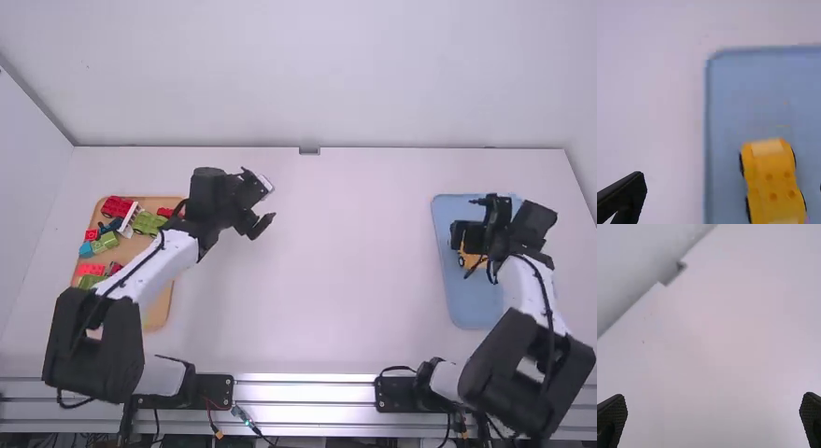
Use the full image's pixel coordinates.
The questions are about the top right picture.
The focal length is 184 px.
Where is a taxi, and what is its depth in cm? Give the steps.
Position in the image: (772, 182)
Endpoints: (747, 187), (795, 180)
Span in the image = √((795 - 747)² + (187 - 180)²) = 49 px
Actual span ≈ 4.6 cm
Depth = focal length × actual span / span in the image = 184 × 4.6 / 49 = 17.3 cm
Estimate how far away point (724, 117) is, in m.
0.246
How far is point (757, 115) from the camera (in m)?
0.246
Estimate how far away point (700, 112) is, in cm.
25.2
